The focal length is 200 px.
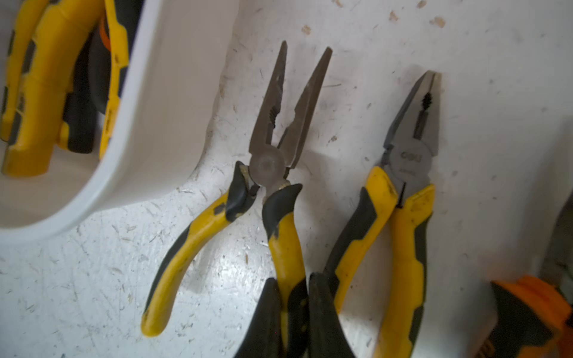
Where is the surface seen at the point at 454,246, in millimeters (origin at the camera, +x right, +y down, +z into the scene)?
(94, 38, 115)

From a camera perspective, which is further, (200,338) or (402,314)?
(200,338)

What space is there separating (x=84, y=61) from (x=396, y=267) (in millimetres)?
215

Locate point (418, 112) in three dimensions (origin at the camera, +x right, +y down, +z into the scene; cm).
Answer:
(6.8, -3.1, 10.6)

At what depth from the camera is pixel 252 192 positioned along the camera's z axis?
0.10 metres

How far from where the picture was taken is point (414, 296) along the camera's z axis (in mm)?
99

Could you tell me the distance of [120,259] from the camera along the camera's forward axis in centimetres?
13.3

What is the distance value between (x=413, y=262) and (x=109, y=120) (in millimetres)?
176

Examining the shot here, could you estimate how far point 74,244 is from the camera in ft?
0.45

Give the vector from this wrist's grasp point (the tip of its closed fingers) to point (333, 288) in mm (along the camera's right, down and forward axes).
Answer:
(22, 4, 9)

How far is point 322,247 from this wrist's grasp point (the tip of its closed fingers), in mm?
34

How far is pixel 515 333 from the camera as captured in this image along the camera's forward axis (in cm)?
9.2

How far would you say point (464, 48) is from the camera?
11.9 cm

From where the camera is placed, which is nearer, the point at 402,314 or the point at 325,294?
the point at 325,294

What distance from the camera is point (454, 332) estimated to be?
0.368 feet

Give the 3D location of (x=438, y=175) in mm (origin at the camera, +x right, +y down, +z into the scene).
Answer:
(87, 0, 118)

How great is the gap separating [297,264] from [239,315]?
0.07 meters

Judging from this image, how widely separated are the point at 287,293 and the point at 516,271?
129mm

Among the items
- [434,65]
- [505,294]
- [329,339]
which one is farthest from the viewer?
[434,65]

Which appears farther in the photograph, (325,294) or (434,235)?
(434,235)

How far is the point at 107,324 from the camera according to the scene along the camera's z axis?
0.13 m

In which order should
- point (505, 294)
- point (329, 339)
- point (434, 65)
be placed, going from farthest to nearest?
point (434, 65)
point (505, 294)
point (329, 339)

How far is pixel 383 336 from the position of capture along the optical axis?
107 mm

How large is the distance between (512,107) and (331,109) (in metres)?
0.10

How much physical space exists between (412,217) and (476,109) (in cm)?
7.5

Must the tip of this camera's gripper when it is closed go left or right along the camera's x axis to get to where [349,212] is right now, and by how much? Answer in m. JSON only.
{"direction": "right", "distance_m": 0.035}

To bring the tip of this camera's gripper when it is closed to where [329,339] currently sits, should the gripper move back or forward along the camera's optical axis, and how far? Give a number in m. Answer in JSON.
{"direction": "back", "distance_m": 0.040}
